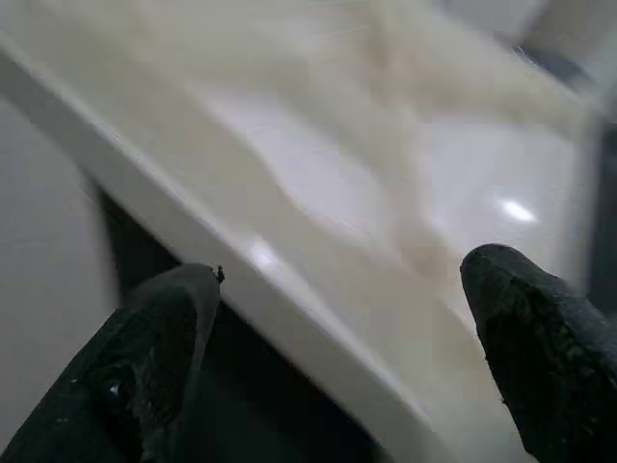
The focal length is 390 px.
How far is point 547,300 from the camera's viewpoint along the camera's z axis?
6.8 cm

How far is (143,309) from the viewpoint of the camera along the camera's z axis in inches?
2.92

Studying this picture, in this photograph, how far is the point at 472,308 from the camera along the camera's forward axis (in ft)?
0.311

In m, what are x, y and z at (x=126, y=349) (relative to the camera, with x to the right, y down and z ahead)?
(-0.031, 0.021, 0.065)

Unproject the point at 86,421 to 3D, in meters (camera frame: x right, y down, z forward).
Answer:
(-0.034, 0.029, 0.057)

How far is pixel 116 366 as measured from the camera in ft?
0.203

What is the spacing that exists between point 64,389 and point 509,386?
0.080 meters

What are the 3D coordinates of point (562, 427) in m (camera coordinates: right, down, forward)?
(0.041, 0.033, 0.063)

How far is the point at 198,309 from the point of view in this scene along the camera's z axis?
8.4 cm

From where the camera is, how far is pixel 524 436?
2.87 inches

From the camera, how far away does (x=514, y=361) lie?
0.247 feet

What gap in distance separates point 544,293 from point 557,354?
11 millimetres

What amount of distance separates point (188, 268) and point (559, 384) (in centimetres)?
7.3

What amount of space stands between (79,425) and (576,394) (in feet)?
0.246

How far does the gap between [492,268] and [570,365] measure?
0.093 ft

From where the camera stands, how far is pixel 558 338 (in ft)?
0.208

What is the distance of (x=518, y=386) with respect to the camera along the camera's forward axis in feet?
0.243
